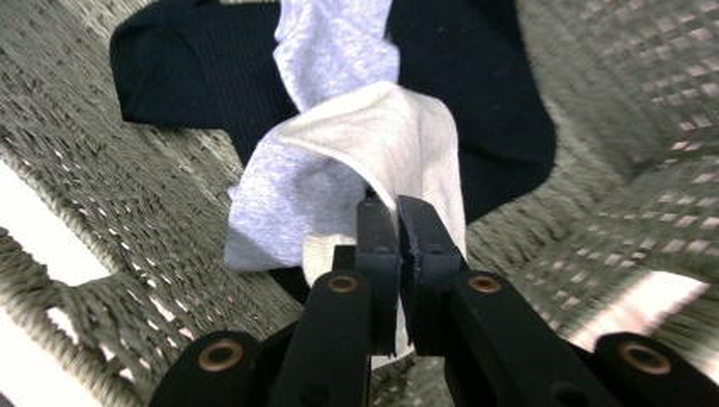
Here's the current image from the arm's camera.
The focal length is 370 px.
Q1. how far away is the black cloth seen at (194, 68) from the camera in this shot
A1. around 0.204 metres

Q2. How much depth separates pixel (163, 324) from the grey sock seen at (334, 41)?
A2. around 0.030 metres

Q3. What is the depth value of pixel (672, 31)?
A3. around 0.165 metres

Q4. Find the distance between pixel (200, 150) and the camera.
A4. around 0.222 metres

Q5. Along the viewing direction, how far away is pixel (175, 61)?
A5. around 0.204 metres

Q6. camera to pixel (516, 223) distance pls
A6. around 0.218 metres

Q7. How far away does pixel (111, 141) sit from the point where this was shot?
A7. around 0.223 metres

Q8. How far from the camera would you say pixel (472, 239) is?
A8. around 0.220 metres

